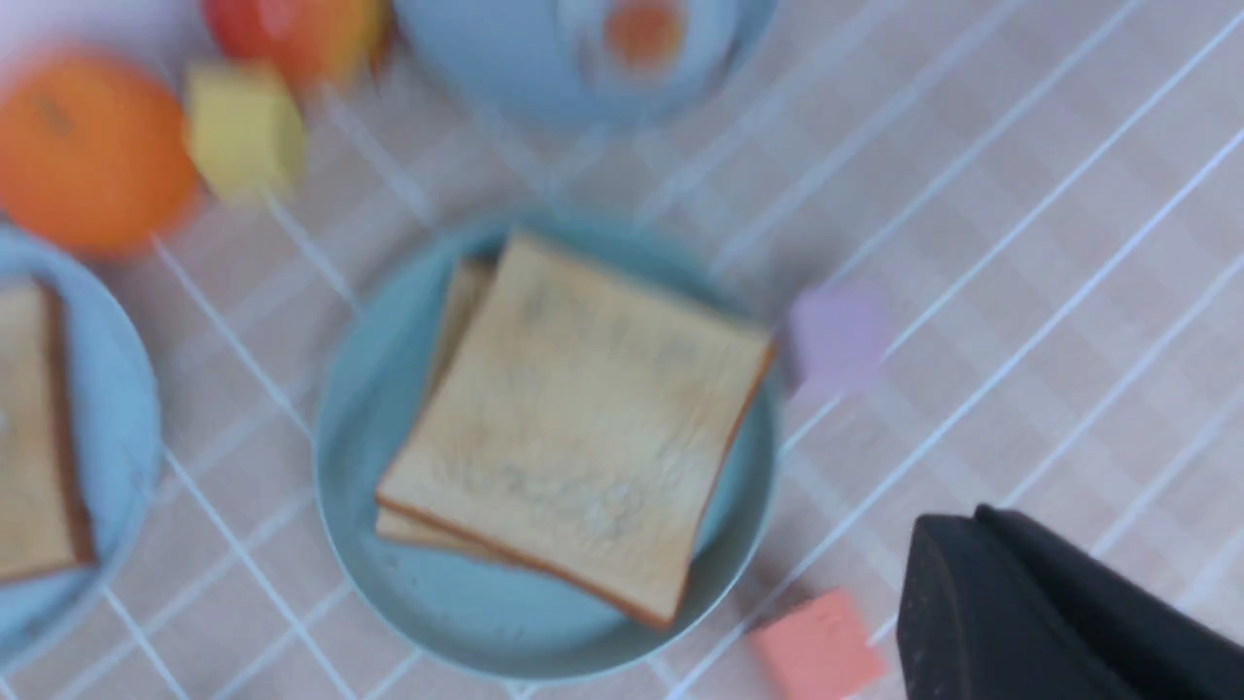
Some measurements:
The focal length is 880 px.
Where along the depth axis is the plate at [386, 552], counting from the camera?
13.1 inches.
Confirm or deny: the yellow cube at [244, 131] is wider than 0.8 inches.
Yes.
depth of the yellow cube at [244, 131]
13.8 inches.
